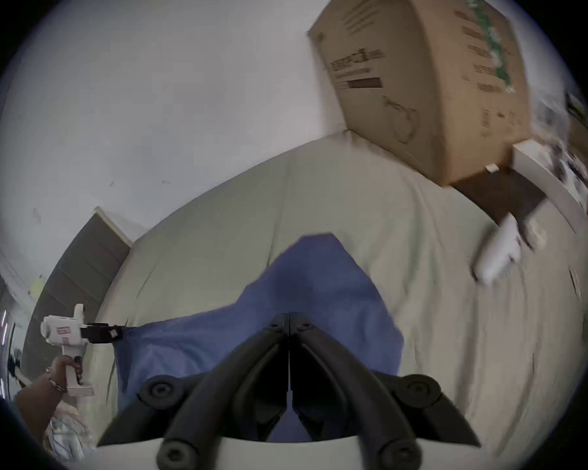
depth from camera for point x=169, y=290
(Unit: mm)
400 mm
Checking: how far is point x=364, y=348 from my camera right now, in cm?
17.4 cm
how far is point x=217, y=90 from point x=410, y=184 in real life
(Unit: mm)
791 mm
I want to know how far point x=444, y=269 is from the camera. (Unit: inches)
7.9 in
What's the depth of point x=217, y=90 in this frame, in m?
0.575 m
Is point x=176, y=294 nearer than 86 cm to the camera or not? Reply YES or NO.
YES
